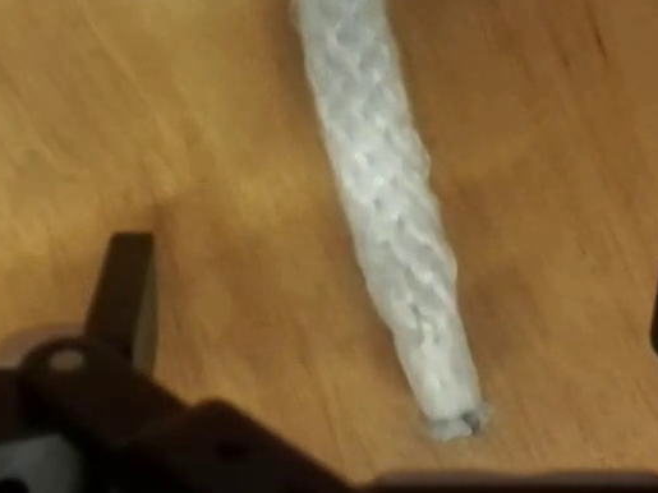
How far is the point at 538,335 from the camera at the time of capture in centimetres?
20.2

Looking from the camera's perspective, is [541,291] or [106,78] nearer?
[106,78]

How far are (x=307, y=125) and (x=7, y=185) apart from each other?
0.193 feet

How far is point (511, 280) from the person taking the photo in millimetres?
198

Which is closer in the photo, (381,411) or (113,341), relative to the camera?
(113,341)

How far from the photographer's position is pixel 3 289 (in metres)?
0.179

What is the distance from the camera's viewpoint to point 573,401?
208mm

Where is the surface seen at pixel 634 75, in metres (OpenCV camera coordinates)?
(0.060, -0.034, 0.190)

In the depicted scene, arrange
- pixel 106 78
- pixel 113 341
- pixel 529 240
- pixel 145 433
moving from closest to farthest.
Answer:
pixel 145 433, pixel 113 341, pixel 106 78, pixel 529 240

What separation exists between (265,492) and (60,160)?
0.106m

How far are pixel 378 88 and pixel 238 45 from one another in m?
0.028

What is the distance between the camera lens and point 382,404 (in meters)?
0.201

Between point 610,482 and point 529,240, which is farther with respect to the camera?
point 529,240

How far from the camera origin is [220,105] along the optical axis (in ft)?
0.581

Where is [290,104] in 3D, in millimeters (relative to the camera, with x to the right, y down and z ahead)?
(-8, -28, 179)

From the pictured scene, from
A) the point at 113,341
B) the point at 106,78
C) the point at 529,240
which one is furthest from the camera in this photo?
the point at 529,240

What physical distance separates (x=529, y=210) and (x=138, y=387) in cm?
10.8

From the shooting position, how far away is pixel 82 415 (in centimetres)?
10.3

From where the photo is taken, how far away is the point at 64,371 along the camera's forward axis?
0.111m

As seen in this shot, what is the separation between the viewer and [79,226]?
0.178 meters

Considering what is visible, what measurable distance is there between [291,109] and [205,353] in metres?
0.052

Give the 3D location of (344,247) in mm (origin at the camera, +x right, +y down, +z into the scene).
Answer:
(3, 0, 189)

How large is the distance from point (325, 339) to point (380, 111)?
0.050 m
